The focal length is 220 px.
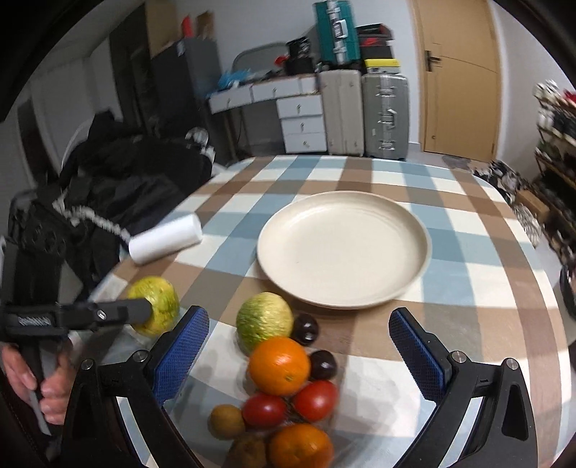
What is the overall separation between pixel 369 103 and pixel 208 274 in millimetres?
1615

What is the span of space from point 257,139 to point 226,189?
2040 millimetres

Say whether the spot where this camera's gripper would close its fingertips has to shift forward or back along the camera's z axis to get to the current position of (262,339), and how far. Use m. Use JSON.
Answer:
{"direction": "forward", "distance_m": 0.022}

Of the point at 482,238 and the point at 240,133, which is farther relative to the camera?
the point at 240,133

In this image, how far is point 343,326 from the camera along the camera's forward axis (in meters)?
0.186

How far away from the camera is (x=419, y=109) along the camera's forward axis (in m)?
1.555

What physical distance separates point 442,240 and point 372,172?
0.766 feet

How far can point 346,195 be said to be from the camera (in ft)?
1.019

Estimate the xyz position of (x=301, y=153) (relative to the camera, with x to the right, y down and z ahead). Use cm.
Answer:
(3.0, -82.6, 178.0)

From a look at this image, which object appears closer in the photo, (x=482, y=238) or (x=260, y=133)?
(x=482, y=238)

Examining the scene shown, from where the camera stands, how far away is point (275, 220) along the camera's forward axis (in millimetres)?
287

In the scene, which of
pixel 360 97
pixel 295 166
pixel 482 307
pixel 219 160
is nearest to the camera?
pixel 482 307

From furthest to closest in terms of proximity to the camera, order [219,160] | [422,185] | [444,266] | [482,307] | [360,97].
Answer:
[219,160] → [360,97] → [422,185] → [444,266] → [482,307]

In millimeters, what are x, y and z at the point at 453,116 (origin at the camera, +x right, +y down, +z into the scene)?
(1509, -1287, 1456)

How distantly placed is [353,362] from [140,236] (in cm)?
33.8

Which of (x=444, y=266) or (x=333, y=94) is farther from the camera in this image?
(x=333, y=94)

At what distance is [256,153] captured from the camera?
2.173 metres

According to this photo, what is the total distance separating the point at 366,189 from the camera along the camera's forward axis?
1.214ft

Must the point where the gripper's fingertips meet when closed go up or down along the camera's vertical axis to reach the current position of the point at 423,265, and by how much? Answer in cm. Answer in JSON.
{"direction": "up", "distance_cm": 2.0}

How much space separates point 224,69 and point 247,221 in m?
2.380

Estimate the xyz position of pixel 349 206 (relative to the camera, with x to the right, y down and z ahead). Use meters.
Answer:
(0.073, -0.061, 0.309)

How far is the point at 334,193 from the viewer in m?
0.313

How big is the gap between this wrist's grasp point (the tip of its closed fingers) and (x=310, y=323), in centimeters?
4.9

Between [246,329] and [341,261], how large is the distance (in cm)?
13.3

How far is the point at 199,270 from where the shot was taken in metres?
0.269

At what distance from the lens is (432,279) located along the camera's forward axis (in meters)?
0.206

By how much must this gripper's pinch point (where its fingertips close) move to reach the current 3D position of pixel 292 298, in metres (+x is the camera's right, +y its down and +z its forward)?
(-0.007, 0.013, 0.089)
